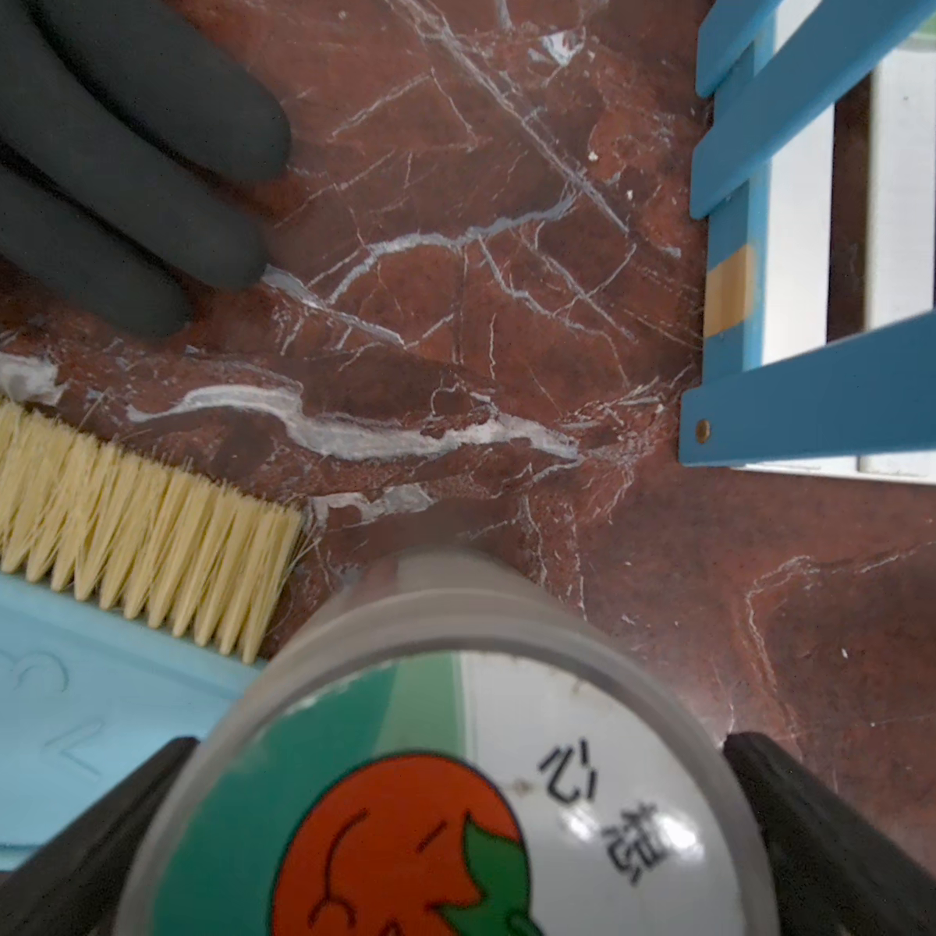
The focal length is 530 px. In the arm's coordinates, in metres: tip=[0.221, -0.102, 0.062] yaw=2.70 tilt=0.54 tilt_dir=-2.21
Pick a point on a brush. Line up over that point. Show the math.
Brush: pixel (60, 508)
Where the gripper would land: (465, 762)
Error right in the image ≈ -0.098 m
Error up in the image ≈ 0.043 m
Image right, in the arm's axes = (cos(yaw), sin(yaw)) = (cos(2.70), sin(2.70)) = (-0.904, 0.427)
Image up, in the arm's axes = (-sin(yaw), cos(yaw)) = (-0.427, -0.904)
Move = error right × image right + error up × image up = -0.098 × (-0.904, 0.427) + 0.043 × (-0.427, -0.904) = (0.070, -0.081) m
New position = tip + move = (0.221, -0.102) + (0.070, -0.081) = (0.291, -0.183) m
Length of the move = √(0.070² + (-0.081)²) = 0.107 m
Lined up before the move (within 0.02 m)? 0.107 ≥ 0.02, so no
